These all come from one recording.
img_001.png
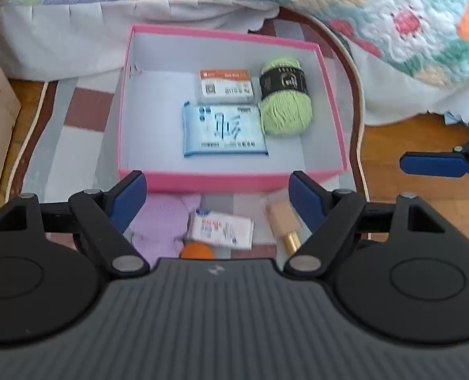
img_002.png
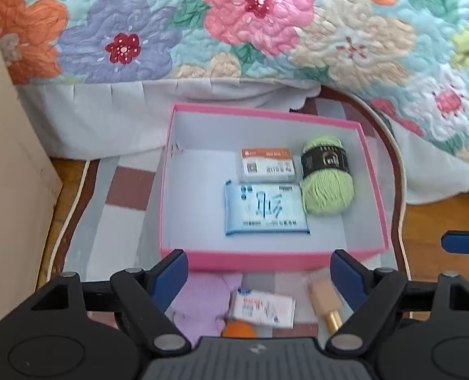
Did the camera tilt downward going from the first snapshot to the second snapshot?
no
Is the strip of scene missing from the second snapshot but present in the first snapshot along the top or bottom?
bottom
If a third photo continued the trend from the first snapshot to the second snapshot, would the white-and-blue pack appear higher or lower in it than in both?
lower
